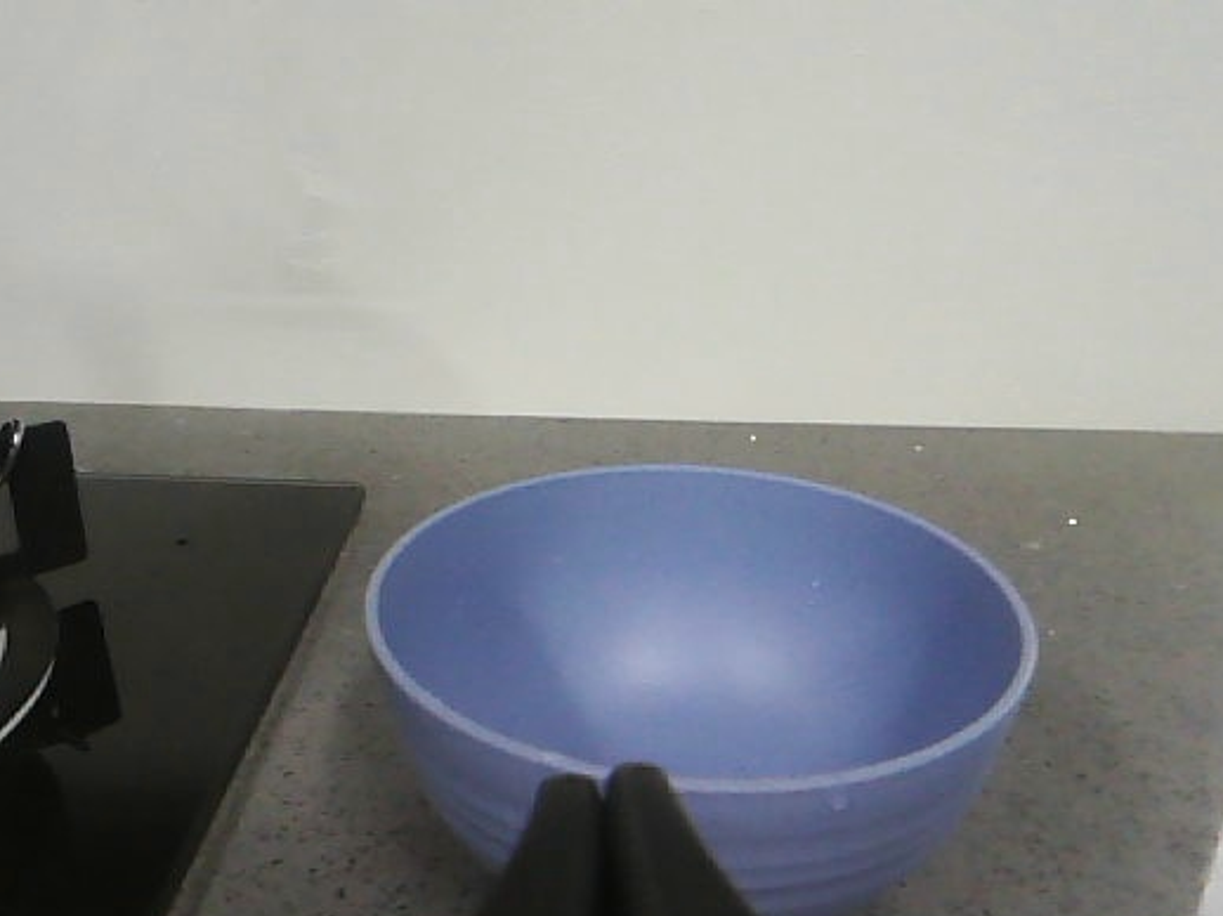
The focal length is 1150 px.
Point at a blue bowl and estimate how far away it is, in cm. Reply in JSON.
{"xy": [775, 638], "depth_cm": 33.3}
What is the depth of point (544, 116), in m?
0.53
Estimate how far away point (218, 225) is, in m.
0.55
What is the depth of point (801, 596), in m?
0.33
